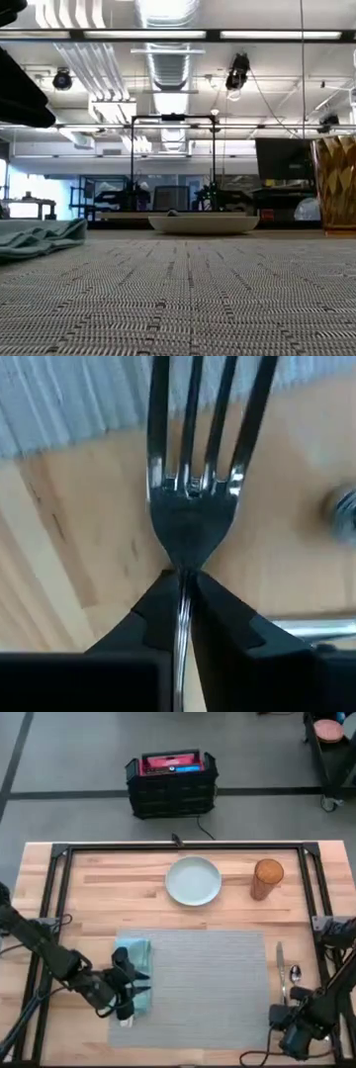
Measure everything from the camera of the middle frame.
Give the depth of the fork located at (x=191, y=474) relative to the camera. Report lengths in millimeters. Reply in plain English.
Roughly 100 mm.
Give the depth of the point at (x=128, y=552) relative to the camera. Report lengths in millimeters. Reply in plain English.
Roughly 115 mm.
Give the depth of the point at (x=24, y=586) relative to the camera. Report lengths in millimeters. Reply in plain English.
Roughly 123 mm.
